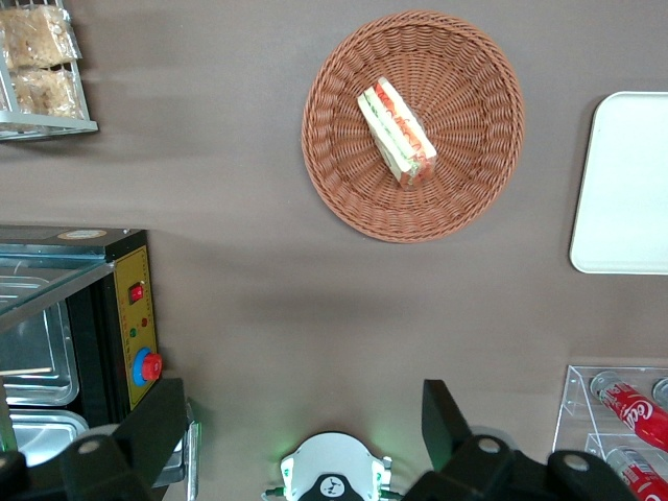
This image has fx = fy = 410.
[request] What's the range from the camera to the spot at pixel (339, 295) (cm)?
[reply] Maybe 65.6 cm.
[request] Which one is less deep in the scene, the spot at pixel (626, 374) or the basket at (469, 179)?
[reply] The basket at (469, 179) is in front.
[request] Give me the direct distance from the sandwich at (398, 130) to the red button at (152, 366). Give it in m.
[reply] About 0.512 m apart.
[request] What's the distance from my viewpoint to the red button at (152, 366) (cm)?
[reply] Depth: 63.8 cm.
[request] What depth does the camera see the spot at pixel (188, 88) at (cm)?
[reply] It's 57.5 cm away.
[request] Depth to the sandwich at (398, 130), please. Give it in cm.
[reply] Looks like 49.2 cm.
